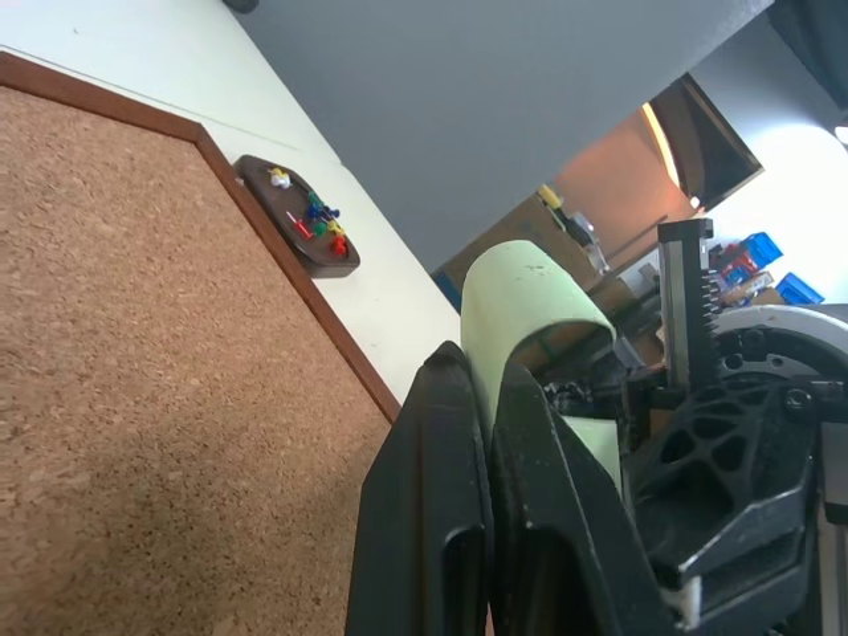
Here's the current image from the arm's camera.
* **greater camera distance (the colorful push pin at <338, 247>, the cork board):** the colorful push pin
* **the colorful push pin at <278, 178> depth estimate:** 34.0 cm
